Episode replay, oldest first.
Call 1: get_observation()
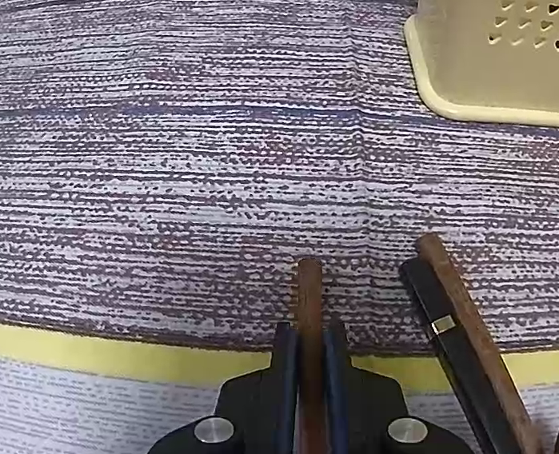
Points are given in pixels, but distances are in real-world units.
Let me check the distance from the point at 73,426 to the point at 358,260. It comes to 9.4 cm.
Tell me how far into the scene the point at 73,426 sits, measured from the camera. Around 11.8 cm.
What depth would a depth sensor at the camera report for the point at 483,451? 11.3 cm or so.
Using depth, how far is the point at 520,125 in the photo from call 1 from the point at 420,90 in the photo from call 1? About 4.1 cm.
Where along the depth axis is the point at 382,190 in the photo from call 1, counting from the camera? 15.4 cm or so.
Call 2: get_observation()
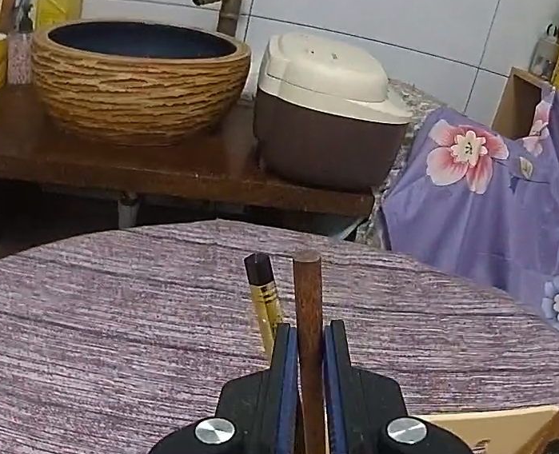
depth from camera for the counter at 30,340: About 36.1 cm from the camera.
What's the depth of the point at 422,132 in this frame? 78.2 cm from the camera.
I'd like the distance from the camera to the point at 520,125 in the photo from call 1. Roughly 16.9 cm.
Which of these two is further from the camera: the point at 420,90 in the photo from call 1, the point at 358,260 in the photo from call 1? The point at 420,90 in the photo from call 1 is deeper.
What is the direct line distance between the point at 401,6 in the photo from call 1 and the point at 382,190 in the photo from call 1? 10.5 cm or so.
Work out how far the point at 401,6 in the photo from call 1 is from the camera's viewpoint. Around 20.4 cm.
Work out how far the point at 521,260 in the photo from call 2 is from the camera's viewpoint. That's 76.5 cm.
